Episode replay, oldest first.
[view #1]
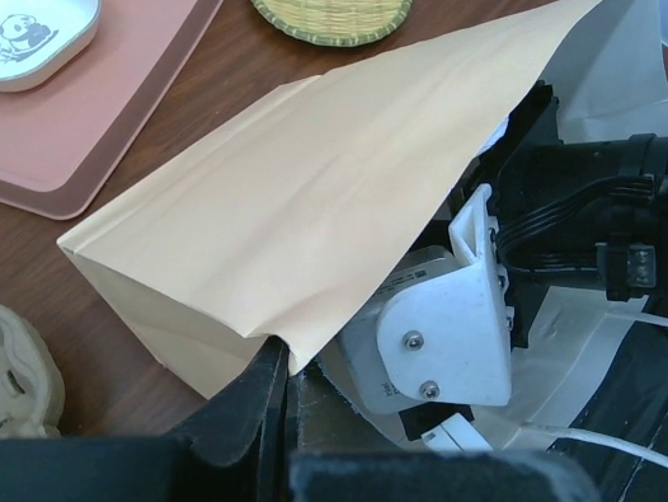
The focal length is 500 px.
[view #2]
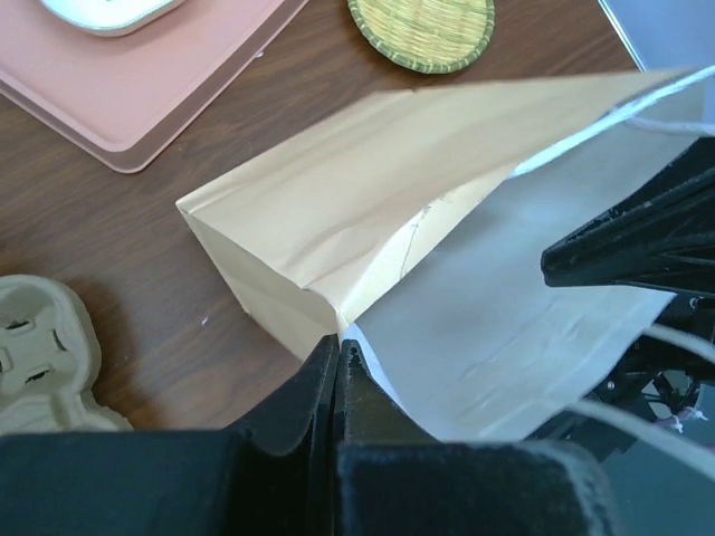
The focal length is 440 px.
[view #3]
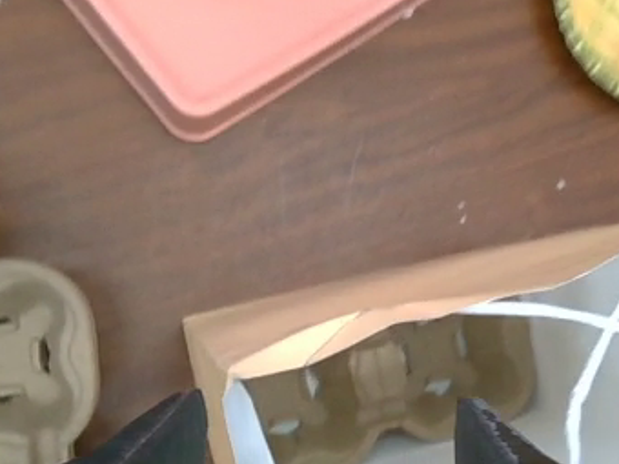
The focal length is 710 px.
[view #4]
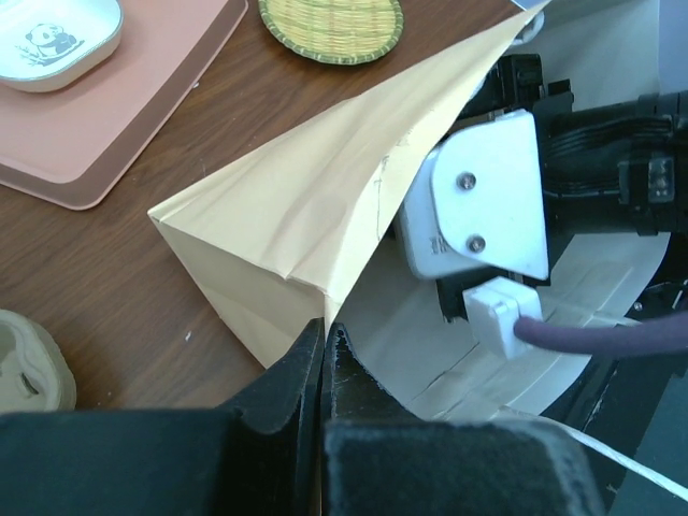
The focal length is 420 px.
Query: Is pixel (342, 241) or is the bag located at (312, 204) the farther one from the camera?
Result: The bag located at (312, 204).
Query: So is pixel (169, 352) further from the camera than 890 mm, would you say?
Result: No.
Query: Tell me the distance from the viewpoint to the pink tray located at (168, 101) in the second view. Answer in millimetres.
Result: 408 mm.
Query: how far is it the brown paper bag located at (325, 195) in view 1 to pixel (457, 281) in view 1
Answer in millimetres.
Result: 53 mm.
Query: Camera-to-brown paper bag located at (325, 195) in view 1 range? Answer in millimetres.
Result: 162 mm.
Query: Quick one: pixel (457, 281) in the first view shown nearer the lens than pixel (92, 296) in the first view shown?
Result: Yes.
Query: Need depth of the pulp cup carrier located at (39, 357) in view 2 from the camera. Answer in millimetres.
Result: 351 mm.
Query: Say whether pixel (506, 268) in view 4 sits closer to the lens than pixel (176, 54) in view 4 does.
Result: Yes.
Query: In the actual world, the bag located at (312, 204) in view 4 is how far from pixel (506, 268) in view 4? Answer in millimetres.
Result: 71 mm.
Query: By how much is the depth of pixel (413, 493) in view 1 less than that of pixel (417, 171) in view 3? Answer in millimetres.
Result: 470 mm.
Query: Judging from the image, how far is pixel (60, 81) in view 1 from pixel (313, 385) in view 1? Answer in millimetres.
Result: 456 mm.
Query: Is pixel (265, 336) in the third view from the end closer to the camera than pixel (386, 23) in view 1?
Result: Yes.
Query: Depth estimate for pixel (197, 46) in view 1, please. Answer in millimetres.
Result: 500 mm.
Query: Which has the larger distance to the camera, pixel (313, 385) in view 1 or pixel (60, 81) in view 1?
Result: Pixel (60, 81) in view 1.
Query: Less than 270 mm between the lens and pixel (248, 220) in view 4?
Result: Yes.
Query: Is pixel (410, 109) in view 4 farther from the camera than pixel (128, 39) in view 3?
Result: No.
